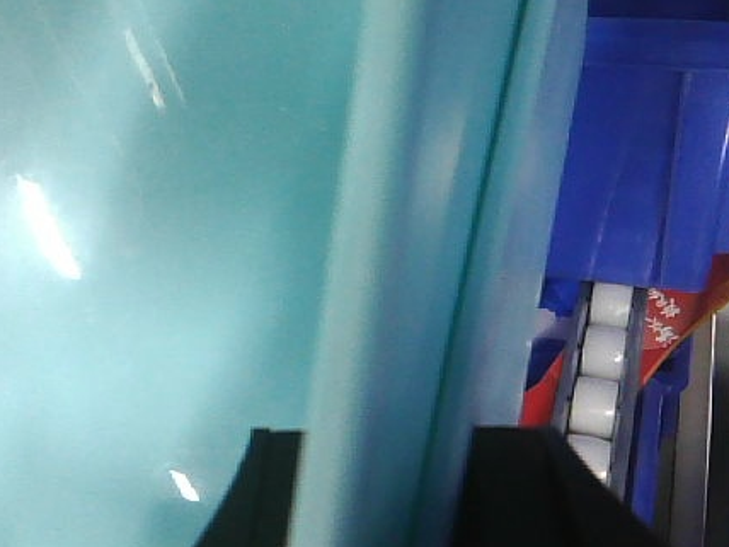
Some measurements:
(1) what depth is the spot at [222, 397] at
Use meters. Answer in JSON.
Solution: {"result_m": 0.199}
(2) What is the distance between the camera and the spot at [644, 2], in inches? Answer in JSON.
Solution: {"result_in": 24.3}
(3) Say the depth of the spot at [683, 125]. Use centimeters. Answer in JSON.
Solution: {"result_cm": 35.9}
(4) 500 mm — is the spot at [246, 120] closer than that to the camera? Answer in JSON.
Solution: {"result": true}
